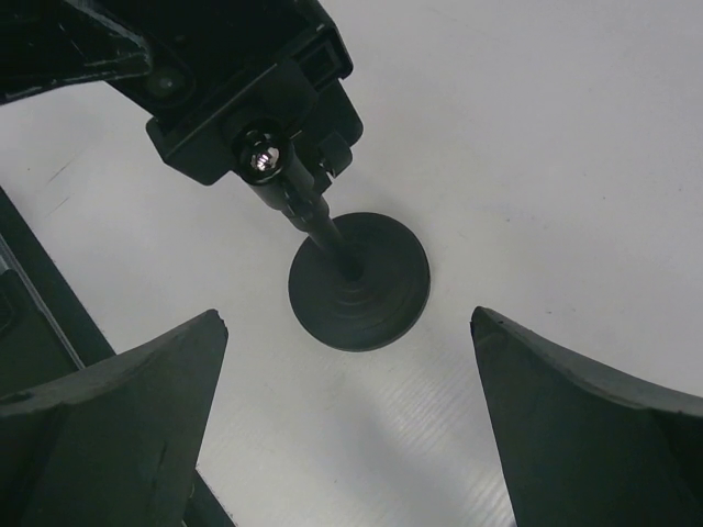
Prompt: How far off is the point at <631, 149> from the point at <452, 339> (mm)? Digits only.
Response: 208

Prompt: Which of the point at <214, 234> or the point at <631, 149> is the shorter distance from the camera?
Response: point at <631, 149>

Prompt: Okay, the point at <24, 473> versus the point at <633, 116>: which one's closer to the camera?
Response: point at <24, 473>

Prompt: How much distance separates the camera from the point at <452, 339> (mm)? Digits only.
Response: 311

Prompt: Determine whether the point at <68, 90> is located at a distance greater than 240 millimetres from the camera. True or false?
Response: True.

